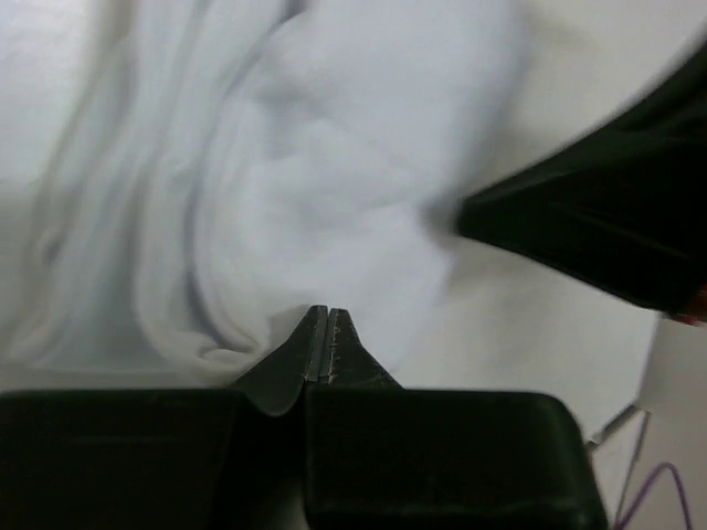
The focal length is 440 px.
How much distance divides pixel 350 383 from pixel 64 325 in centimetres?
9.7

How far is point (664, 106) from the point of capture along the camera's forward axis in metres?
0.154

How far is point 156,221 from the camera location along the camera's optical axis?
5.41 inches

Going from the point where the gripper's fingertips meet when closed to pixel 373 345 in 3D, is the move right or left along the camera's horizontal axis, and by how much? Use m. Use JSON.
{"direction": "right", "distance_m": 0.020}

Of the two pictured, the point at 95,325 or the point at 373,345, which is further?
the point at 373,345

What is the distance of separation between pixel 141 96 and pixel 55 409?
117 mm

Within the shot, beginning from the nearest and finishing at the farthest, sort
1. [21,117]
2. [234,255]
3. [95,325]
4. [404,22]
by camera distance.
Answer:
[21,117]
[95,325]
[234,255]
[404,22]

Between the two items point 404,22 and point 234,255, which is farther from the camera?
point 404,22

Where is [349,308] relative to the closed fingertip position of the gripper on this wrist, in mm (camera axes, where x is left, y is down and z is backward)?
(-7, 2, -56)

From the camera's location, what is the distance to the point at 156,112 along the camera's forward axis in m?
0.129

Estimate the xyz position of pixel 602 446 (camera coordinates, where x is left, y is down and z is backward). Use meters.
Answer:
(-0.345, 0.238, -0.574)

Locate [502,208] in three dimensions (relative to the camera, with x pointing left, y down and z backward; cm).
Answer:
(-6.4, -2.5, -17.7)

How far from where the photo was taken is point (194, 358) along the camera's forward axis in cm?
15.9

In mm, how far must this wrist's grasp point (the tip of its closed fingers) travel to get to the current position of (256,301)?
37

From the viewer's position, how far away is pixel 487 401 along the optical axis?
0.034m

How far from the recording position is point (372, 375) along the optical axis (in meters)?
0.087

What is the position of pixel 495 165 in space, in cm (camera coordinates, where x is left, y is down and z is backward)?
(-8.6, -6.0, -24.9)

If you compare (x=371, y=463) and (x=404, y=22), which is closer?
(x=371, y=463)

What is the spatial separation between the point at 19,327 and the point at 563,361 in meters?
0.411

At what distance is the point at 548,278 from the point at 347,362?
0.286 metres

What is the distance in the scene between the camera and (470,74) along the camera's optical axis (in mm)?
216

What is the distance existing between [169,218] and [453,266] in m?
0.162

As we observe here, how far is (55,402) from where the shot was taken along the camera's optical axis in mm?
34

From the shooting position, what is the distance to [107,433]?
0.105 feet

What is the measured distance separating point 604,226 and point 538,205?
25mm

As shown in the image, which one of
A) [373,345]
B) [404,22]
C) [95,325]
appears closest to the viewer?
[95,325]

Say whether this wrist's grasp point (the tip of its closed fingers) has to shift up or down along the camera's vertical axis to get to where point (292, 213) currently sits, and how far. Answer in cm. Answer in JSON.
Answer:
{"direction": "up", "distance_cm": 3.9}
